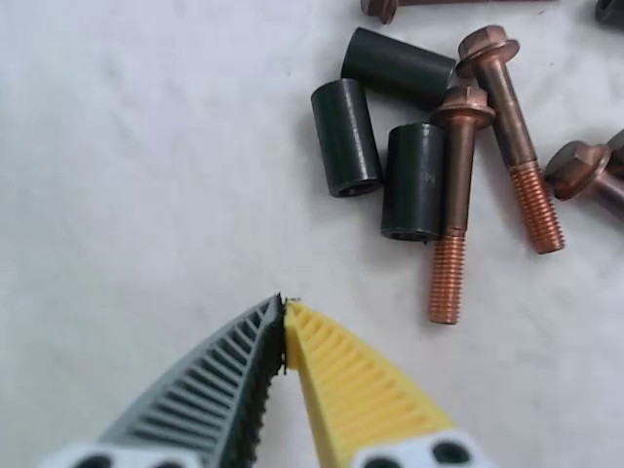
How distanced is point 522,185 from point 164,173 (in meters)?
0.13

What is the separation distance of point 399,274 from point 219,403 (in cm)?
8.3

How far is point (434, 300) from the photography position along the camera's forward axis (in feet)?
0.48

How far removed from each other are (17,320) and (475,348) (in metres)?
0.17

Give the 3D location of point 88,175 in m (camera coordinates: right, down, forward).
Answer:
(-0.087, -0.024, 0.171)

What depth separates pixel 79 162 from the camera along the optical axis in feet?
0.56

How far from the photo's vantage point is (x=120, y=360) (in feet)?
0.51

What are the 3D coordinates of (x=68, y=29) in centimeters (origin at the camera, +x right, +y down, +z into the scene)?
(-10.1, -8.5, 18.2)

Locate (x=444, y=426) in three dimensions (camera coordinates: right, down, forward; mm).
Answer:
(24, 36, 83)

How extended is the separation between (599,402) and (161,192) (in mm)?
167

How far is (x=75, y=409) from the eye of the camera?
15.3 centimetres

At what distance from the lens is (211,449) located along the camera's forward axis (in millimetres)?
78

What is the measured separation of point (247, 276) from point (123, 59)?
10.2cm

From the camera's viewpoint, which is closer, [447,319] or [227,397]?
[227,397]

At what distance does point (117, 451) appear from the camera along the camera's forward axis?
75 mm

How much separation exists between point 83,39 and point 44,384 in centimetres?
13.5

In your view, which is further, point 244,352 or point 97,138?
point 97,138

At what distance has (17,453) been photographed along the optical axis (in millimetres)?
152

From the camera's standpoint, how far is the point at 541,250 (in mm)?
147

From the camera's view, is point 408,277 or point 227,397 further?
point 408,277

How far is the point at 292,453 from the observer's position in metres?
0.15
